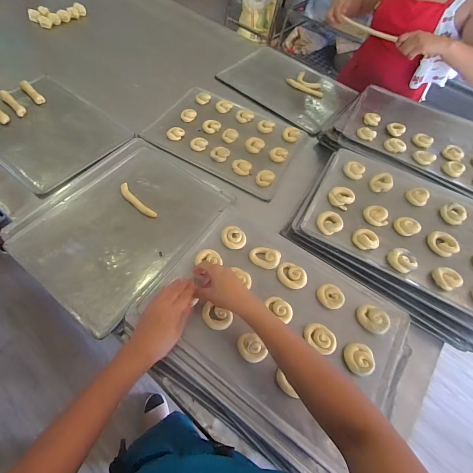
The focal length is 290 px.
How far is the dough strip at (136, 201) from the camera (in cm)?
74.2
